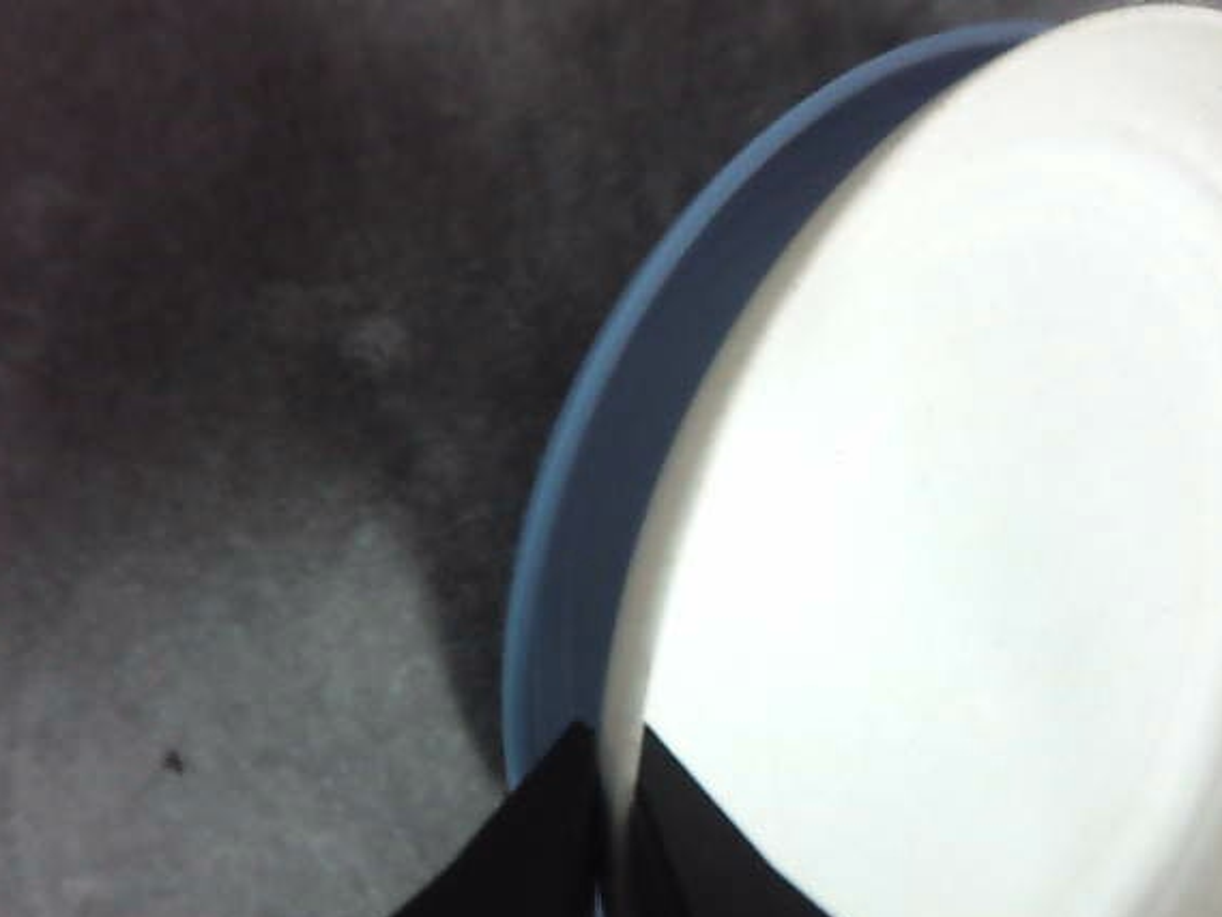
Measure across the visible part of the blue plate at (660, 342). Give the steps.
True size ≈ 13.6 cm
Edges: (502, 677), (906, 45)
Size in pixels = √((906 − 502)² + (677 − 45)²) = 750 px
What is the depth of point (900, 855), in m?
0.17
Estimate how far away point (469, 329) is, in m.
0.15
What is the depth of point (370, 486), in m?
0.15
